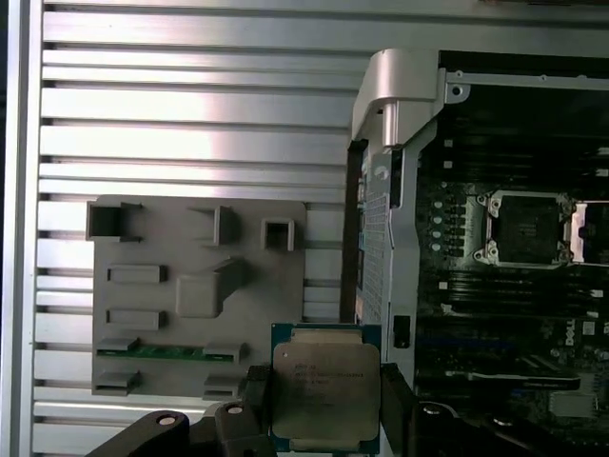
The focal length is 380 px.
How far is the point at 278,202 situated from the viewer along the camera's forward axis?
388 millimetres

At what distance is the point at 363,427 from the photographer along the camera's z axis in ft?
0.484

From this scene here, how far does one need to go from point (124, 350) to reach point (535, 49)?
521 millimetres

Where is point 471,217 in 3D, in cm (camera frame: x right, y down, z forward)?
(16.5, -1.5, 36.9)

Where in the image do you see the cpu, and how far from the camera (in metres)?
[325,388], 0.149 metres

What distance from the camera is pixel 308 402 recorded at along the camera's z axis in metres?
0.148

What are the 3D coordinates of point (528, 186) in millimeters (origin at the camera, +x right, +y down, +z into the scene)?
(221, -45, 367)

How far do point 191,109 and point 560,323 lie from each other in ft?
1.419

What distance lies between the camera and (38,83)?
1.296ft

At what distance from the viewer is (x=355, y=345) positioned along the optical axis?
0.151 metres

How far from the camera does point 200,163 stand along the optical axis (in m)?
0.395

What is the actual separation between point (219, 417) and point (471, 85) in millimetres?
221

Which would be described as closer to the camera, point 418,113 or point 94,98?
point 418,113

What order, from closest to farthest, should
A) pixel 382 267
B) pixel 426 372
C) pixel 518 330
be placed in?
pixel 382 267, pixel 426 372, pixel 518 330

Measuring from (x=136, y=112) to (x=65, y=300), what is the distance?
213 mm

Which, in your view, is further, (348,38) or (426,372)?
(348,38)

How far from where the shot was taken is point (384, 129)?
233 millimetres

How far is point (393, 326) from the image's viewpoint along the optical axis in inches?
8.82
